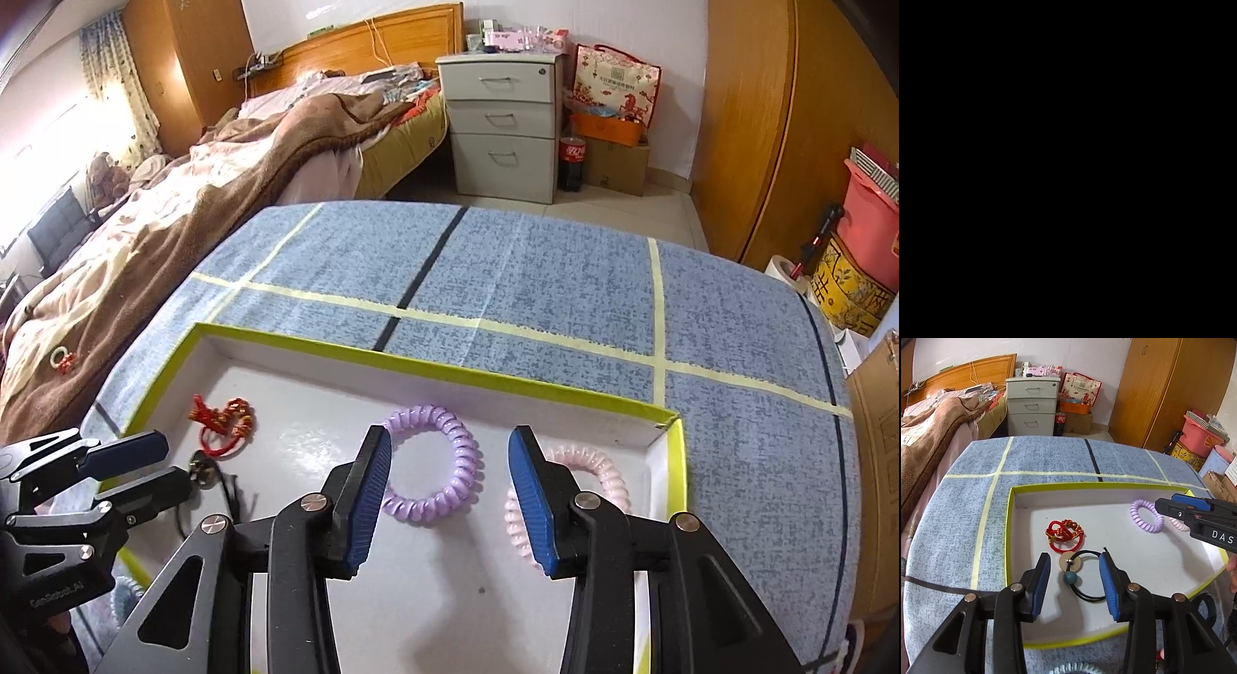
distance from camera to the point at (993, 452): 0.255 m.
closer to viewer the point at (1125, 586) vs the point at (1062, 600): The point at (1125, 586).
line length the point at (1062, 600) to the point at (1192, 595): 0.129 m.
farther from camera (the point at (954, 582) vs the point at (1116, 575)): The point at (954, 582).
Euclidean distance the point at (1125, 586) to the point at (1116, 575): 0.011 m.
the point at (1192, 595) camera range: 0.101 m.
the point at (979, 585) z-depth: 0.117 m.
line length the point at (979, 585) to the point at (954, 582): 0.030 m.
